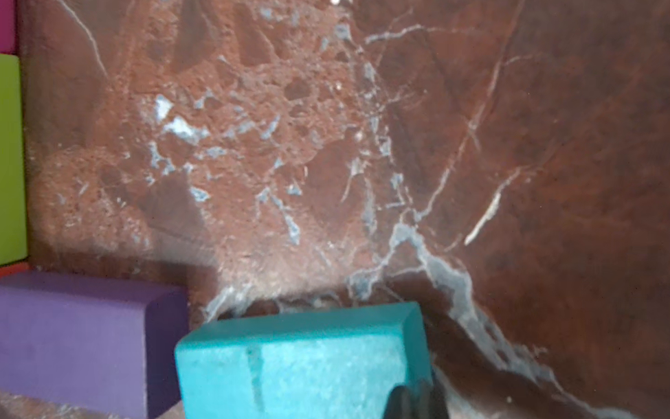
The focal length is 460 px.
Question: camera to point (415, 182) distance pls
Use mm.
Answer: Around 109mm.

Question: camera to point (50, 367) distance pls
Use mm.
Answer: Around 148mm.

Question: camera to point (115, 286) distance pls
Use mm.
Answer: Around 144mm.

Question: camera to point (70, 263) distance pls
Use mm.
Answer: Around 162mm.

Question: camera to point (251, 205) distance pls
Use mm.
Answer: Around 130mm.

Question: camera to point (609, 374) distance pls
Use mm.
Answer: Around 97mm.

